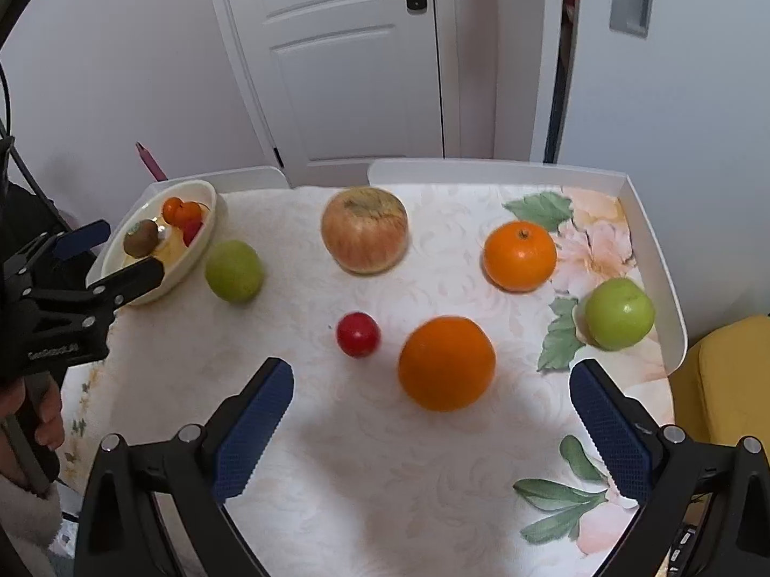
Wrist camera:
### The orange at pixel [447, 362] less wide than 8 centimeters? Format: JSON
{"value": true}

### closer to camera: the white bowl or the green apple at pixel [620, 313]? Format: JSON
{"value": "green apple"}

### Distance of the orange at pixel [447, 362] from the lens, in centimeters? Format: JSON
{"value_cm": 17.1}

